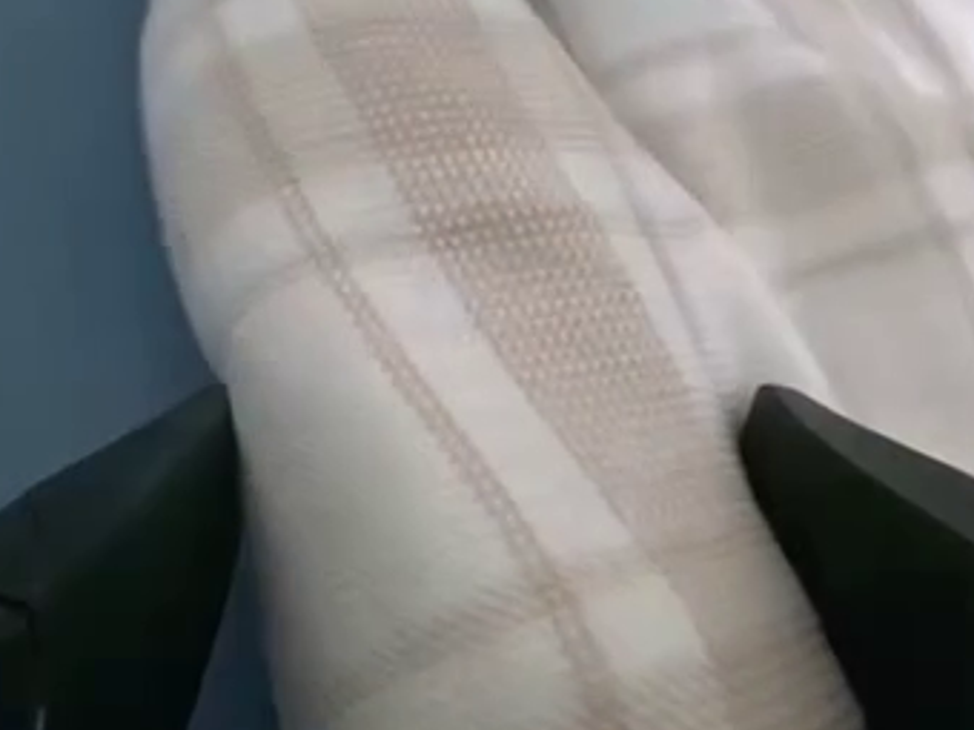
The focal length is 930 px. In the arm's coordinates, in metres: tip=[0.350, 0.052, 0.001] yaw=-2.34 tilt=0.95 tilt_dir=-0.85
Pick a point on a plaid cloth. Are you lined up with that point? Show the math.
Plaid cloth: at (539, 52)
Spot straight below the gripper: (506, 421)
Gap right in the image: about 0.003 m
Gap up in the image: about 0.042 m
Image right, in the arm's axes = (cos(yaw), sin(yaw)) = (cos(-2.34), sin(-2.34)) = (-0.696, -0.718)
Image up, in the arm's axes = (-sin(yaw), cos(yaw)) = (0.718, -0.696)
Move = gap right * image right + gap up * image up = 0.003 * (-0.696, -0.718) + 0.042 * (0.718, -0.696) = (0.028, -0.031) m
New position = tip + move = (0.350, 0.052) + (0.028, -0.031) = (0.378, 0.021) m
Distance to move = sqrt(0.028^2 + (-0.031)^2) = 0.042 m
Lined up (within 0.02 m)? 0.042 >= 0.02, so no
